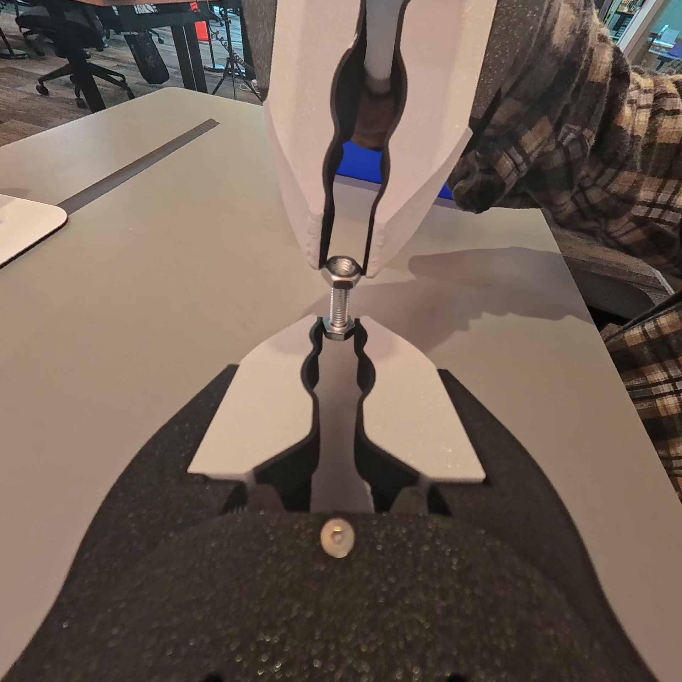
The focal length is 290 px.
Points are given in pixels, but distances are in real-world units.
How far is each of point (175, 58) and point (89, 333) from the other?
503.6cm

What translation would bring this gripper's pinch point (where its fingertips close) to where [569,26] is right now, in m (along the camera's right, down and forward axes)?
(0.127, -0.164, 0.015)

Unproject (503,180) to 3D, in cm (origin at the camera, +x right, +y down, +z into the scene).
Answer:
(12.2, -12.1, 21.6)

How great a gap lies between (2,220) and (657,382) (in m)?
0.659

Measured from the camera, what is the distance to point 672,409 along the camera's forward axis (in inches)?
10.33

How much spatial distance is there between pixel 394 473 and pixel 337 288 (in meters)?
0.068

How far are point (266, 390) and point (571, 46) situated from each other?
25.3 cm

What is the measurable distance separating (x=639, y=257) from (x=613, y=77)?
17.2 cm

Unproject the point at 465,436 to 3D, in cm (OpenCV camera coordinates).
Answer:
(3.1, 2.4, 7.2)

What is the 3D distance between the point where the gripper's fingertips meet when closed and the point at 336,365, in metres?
0.095

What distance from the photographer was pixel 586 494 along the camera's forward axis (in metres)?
0.194

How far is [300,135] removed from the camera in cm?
9.4

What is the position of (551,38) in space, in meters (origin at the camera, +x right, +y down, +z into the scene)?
(0.116, -0.167, 0.158)

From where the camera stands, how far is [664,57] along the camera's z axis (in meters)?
2.373

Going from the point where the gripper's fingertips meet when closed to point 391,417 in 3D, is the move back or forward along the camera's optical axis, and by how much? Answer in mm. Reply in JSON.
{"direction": "back", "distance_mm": 67}

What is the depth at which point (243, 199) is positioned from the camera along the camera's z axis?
0.371 m

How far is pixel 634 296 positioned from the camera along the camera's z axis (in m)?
0.431

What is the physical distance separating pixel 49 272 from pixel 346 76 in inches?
12.13

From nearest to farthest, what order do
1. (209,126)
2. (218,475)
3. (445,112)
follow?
1. (218,475)
2. (445,112)
3. (209,126)

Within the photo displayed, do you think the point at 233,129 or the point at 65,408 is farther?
the point at 233,129

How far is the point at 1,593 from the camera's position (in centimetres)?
13.3

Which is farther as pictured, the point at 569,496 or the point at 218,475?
the point at 569,496

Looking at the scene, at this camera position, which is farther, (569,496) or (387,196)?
(569,496)

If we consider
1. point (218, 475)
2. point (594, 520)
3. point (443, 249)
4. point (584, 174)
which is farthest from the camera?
point (443, 249)

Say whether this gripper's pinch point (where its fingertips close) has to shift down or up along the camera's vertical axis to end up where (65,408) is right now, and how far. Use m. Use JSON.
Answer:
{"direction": "down", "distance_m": 0.054}

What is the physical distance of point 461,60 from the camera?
0.087 m

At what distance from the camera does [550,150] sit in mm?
215
